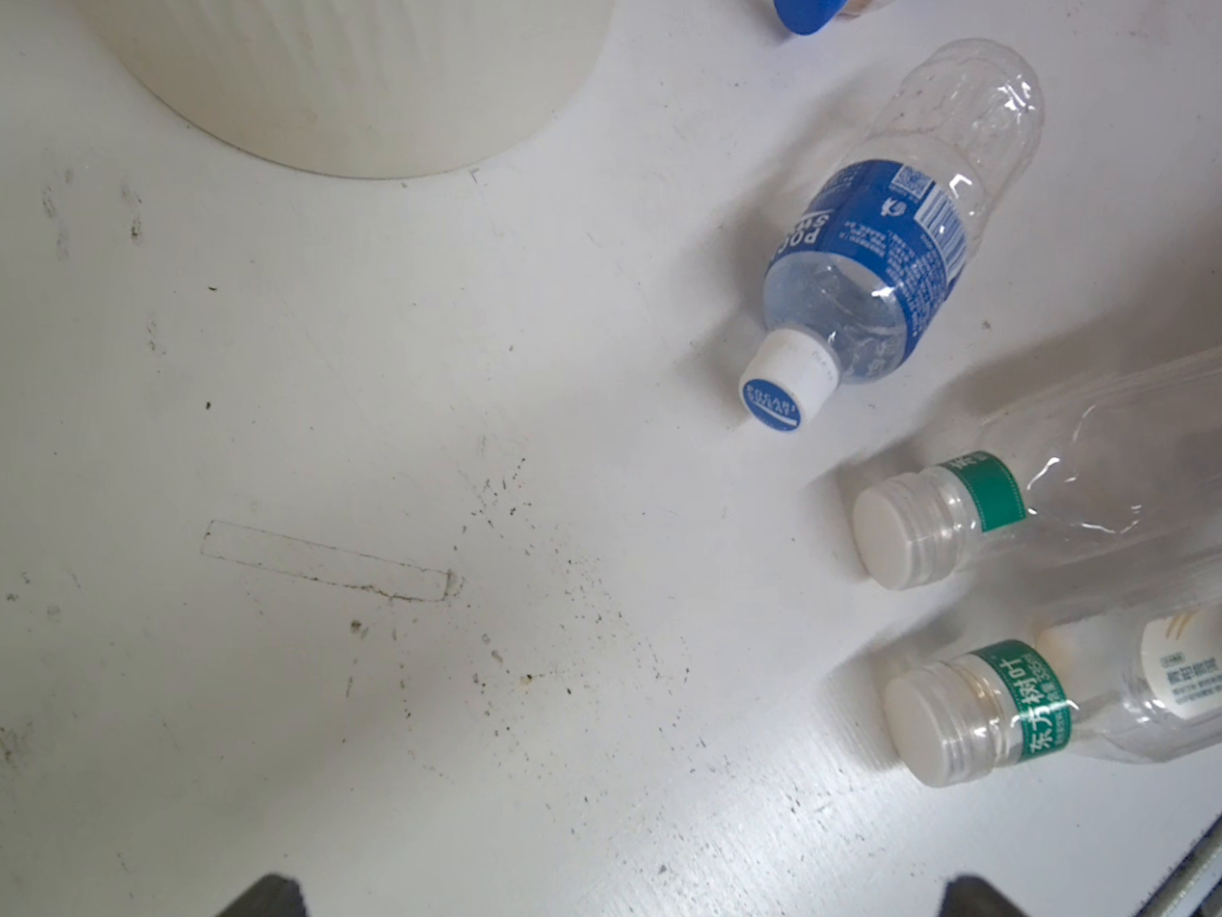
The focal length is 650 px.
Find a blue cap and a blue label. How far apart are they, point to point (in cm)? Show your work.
Blue cap: at (810, 14), depth: about 28.3 cm
Blue label: at (880, 216), depth: about 22.3 cm
Gap in the image plane: about 11.2 cm
Depth gap = 28.3 - 22.3 = 6.0 cm
Straight-line distance = sqrt(gap in the image plane^2 + depth gap^2) = sqrt(11.2^2 + 6.0^2) = 12.7 cm
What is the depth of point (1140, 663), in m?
0.22
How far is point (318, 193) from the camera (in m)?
0.25
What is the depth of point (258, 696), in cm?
22.1
